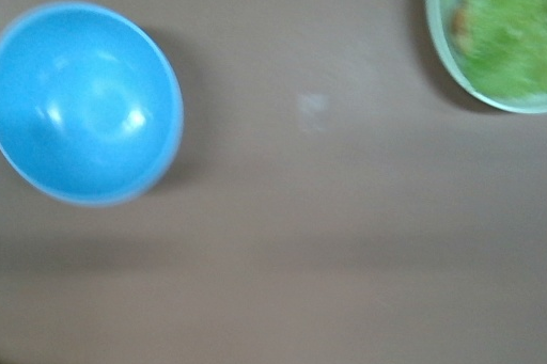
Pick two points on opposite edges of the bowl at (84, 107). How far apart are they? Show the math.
Physical size ≈ 13.6 cm
Opposite edges: (16, 169), (149, 37)
Size in the image = √((149 − 16)² + (169 − 37)²) = 187 px
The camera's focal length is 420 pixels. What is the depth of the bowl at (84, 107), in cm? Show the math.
Depth = focal length × physical size / size in the image = 420 × 13.6 / 187 = 30.5 cm
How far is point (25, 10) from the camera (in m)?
0.319
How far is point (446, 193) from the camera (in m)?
0.383
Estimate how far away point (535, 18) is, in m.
0.309
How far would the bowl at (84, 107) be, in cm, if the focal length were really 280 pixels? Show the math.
Depth = focal length × physical size / size in the image = 280 × 13.6 / 187 = 20.4 cm
